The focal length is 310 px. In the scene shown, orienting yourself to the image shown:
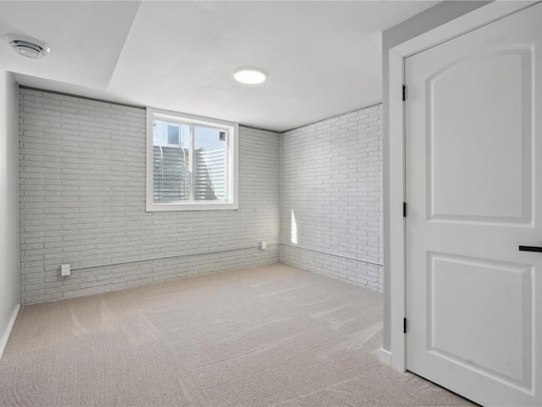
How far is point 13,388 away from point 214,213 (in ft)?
10.8

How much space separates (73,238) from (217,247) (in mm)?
2006

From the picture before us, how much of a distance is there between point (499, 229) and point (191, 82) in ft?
10.3

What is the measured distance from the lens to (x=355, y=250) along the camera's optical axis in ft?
14.7

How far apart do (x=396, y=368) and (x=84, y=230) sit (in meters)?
3.85

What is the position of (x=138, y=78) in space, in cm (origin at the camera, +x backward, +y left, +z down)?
(-333, 141, -133)

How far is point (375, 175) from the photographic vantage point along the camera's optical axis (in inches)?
164

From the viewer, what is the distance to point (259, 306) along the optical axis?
3.55 metres

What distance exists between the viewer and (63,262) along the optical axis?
3.86 metres

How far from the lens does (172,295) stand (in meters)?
3.97

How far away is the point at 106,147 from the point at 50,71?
5.59 feet

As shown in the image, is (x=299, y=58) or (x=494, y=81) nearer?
(x=494, y=81)

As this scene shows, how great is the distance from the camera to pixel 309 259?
5.25 meters

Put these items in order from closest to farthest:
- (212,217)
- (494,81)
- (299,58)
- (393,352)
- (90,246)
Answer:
(494,81), (393,352), (299,58), (90,246), (212,217)

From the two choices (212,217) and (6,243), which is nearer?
(6,243)

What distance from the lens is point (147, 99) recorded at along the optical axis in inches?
159

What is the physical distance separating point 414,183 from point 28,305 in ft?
14.1

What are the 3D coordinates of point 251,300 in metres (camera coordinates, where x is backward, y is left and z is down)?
(-3.75, 0.23, 1.19)

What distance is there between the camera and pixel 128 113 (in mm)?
4317

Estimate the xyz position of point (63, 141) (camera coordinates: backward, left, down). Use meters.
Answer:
(-3.88, 2.55, -0.76)

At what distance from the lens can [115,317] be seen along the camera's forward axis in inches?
129

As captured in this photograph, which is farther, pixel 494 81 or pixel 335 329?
pixel 335 329

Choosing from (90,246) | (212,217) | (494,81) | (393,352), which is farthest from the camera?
(212,217)
